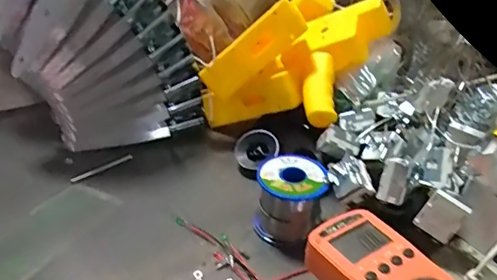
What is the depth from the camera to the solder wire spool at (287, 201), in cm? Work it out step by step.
Edge pixels: (292, 154), (292, 248)
Physical size parallel to the image plane ≈ 8.9 cm
Apparent size = 248 − 154 = 94 px
Focal length ≈ 450 px
Depth = focal length × physical size / apparent size = 450 × 8.9 / 94 = 42.6 cm
